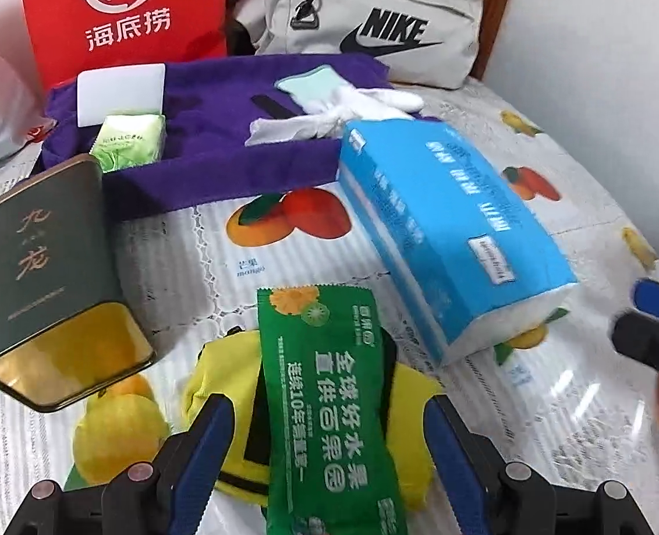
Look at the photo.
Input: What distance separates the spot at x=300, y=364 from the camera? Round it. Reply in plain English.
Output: The distance between the lens and the spot at x=300, y=364 is 6 inches.
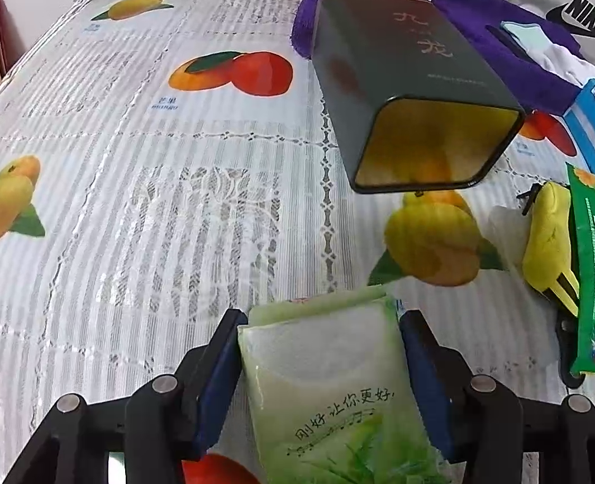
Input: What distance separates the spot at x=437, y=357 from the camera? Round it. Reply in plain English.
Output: The distance between the lens and the spot at x=437, y=357 is 3 inches.
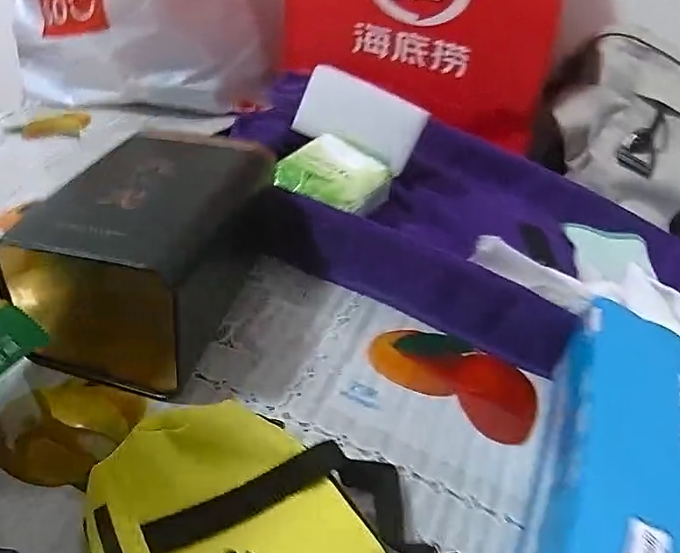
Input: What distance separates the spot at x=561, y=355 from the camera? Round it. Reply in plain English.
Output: The distance between the lens and the spot at x=561, y=355 is 10 inches.
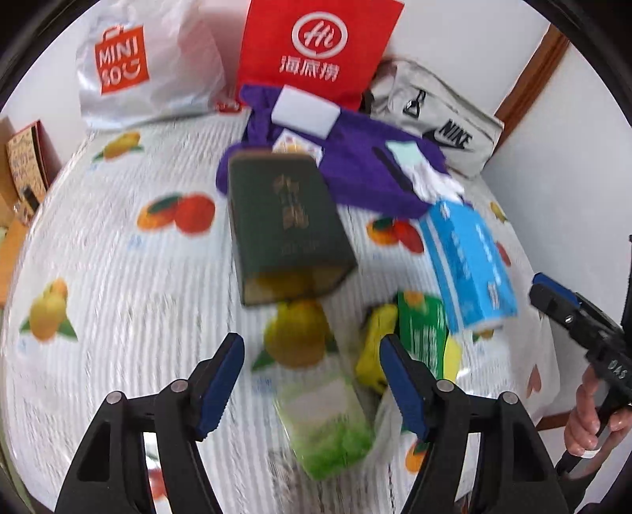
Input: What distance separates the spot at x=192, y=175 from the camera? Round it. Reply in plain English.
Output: The distance between the lens and the spot at x=192, y=175 is 9 inches.
